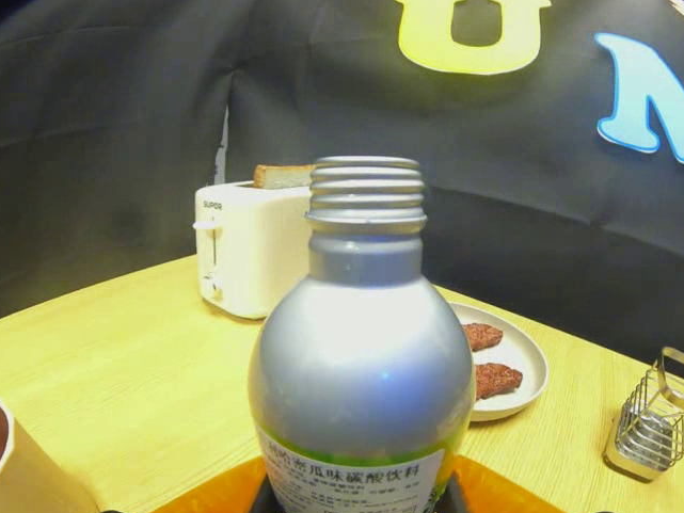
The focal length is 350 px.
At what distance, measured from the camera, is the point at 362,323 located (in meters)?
0.075

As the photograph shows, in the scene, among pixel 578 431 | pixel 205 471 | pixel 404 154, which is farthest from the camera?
pixel 404 154

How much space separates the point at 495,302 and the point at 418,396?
547 millimetres

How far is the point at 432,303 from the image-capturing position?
0.273 feet

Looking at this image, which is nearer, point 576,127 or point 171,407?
point 171,407

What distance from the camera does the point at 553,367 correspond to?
31.4cm

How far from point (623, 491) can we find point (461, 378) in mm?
255

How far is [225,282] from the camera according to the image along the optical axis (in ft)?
1.355

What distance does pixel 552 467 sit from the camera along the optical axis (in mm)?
179

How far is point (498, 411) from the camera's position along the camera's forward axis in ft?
0.721

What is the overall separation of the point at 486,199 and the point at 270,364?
0.555m

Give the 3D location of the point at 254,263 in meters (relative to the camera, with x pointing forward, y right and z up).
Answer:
(0.395, -0.100, -0.008)

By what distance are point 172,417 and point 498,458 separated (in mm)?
268

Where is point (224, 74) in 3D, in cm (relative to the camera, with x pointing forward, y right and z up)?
(93.2, -37.2, 69.2)

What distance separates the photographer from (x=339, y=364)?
70 millimetres

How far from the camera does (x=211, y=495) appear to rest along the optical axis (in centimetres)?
8.7
